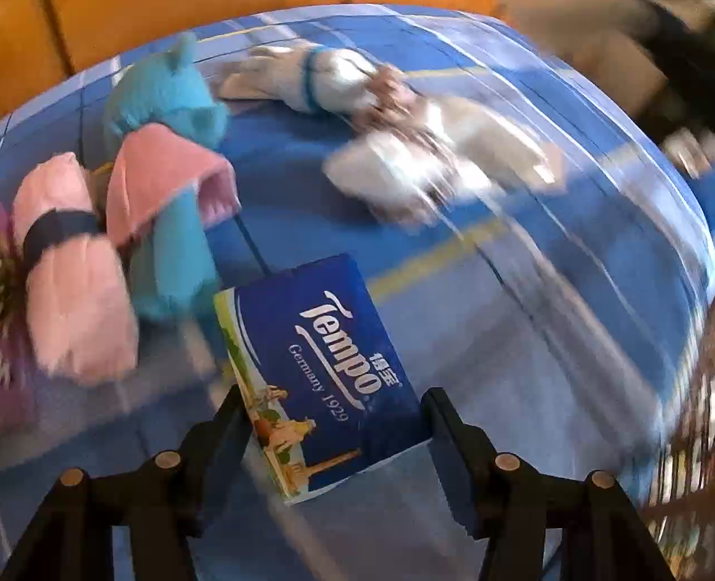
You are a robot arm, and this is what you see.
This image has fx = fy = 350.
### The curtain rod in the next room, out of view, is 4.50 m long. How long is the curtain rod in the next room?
4.50 m

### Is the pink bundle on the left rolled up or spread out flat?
The pink bundle is rolled up.

### how far is it point (508, 252) to the spot at (536, 359)
[centimeters]
5.4

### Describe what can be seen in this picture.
A black two-jawed gripper is at a blue Tempo pack above a blue checked cloth, with a pink roll, a teal and pink cloth item and some whitish soft items lying nearby.

### Work out how far the blue Tempo tissue pack at (323, 370) is from the camera's viewpoint. [centimeters]
10.0

### Between point (498, 211) and point (498, 180), how far is it (centimeters)?
2.4

### Between the blue Tempo tissue pack at (323, 370) and the pink rolled towel at (70, 268), what's the distance (centimeters)?
9.5

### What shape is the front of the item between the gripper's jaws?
Roughly square

